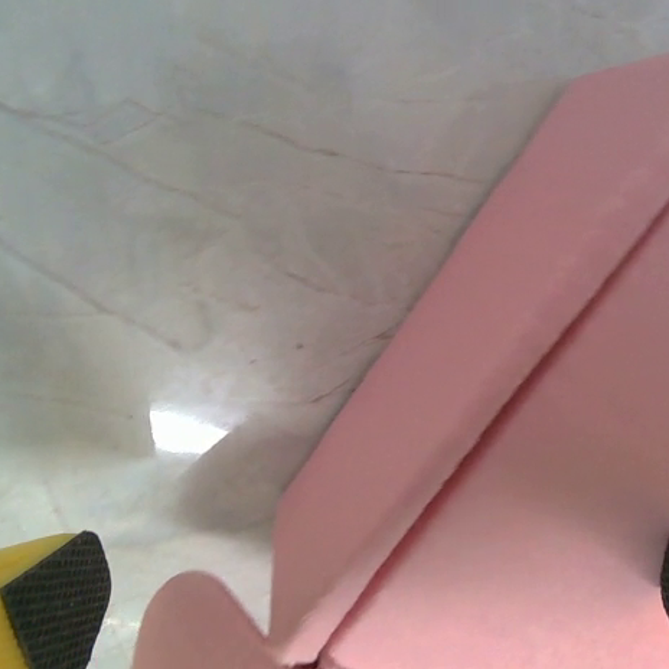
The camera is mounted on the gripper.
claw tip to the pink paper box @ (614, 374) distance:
5 centimetres
